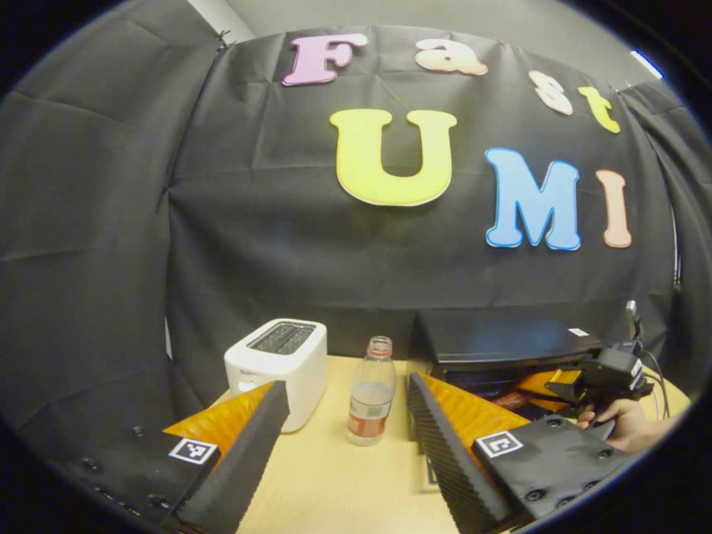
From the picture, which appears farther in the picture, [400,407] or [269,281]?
[269,281]

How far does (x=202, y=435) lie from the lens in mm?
72

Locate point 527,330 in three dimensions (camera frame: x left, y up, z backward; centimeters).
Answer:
(-31.8, -13.3, -40.2)

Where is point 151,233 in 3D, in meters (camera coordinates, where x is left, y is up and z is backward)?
(0.544, 0.101, -0.551)

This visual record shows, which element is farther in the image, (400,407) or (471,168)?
(471,168)

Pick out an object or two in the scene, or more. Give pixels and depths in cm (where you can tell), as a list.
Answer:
- white toaster (276, 361): 35.6 cm
- clear bottle (370, 392)
- wooden table (339, 491)
- oven (505, 345): 34.7 cm

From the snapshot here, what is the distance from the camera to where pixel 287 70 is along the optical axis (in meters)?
0.646

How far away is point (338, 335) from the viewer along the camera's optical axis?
0.705m

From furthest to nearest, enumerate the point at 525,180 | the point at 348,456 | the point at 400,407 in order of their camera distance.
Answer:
1. the point at 525,180
2. the point at 400,407
3. the point at 348,456

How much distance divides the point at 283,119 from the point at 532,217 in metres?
0.791

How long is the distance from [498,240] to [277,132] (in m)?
0.707

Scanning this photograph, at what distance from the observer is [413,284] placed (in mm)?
674

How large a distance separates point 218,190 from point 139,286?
375 mm

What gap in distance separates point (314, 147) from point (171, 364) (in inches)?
34.37

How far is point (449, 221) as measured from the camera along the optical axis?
0.645 m

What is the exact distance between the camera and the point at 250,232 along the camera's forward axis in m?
0.667

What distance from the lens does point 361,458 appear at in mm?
321

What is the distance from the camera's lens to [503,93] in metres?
0.582
